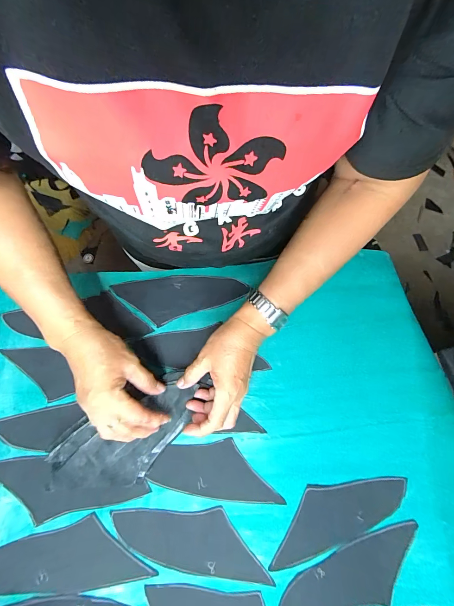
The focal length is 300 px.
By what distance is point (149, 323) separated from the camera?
43.6cm

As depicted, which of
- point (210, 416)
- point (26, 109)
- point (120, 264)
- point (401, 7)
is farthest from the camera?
point (120, 264)

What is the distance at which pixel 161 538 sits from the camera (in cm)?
37.3

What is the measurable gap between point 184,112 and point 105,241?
46.04 inches

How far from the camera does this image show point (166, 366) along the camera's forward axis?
1.380ft

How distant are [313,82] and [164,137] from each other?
88 millimetres

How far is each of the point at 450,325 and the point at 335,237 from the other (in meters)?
1.180

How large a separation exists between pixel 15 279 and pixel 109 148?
0.201m

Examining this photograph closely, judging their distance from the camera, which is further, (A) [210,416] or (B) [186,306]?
(B) [186,306]

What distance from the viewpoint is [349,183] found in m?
0.307

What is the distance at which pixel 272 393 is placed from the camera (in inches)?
16.33

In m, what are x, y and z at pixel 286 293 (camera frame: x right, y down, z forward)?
(0.066, -0.011, 0.329)

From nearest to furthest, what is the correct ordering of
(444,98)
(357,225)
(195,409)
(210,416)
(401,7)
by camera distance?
(401,7) → (444,98) → (357,225) → (210,416) → (195,409)

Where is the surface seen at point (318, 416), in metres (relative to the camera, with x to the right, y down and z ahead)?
(0.127, 0.158, 0.414)

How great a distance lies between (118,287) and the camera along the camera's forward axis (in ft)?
1.462

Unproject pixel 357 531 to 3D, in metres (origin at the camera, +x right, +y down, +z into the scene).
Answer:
(0.162, 0.282, 0.366)

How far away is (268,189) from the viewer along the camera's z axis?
8.69 inches

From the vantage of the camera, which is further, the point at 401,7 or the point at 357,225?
the point at 357,225

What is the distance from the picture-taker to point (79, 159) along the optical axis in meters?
0.185

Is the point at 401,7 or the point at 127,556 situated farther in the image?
the point at 127,556

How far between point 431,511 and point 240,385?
29.0cm

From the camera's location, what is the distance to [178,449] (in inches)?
15.49

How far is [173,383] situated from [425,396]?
34.7 cm
